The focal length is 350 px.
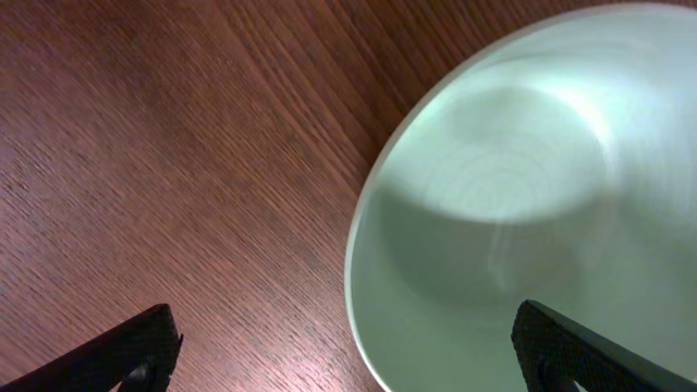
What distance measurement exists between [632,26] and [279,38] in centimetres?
9.2

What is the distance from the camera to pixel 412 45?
11.3 cm

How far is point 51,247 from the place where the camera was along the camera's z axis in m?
0.122

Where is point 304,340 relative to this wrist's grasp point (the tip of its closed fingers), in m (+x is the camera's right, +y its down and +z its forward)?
(-0.018, 0.025, 0.048)

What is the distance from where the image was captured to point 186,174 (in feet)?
0.391

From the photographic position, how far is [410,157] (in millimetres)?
122

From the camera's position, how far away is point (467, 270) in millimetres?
140

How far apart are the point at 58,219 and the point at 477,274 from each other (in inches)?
6.08

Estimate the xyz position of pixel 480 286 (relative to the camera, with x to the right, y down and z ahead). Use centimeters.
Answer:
(5.3, 3.7, 14.3)

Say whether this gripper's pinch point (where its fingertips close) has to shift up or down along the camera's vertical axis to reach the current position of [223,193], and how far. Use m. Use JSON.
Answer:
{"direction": "up", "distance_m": 0.035}

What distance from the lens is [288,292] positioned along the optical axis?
0.136 m

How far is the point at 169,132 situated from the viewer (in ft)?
0.376

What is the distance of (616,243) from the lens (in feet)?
0.438

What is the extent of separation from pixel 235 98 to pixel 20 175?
0.076m

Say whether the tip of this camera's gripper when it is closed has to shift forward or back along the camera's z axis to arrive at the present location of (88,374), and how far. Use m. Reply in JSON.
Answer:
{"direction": "back", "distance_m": 0.031}

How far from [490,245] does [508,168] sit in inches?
1.23

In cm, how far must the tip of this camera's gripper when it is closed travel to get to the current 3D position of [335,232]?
4.1

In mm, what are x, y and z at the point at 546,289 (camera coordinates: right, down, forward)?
(81, 38, 146)

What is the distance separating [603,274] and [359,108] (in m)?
0.114

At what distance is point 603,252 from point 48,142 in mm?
202

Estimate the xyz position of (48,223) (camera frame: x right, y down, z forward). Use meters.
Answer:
(-0.103, 0.009, 0.120)

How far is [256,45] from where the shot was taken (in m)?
0.109
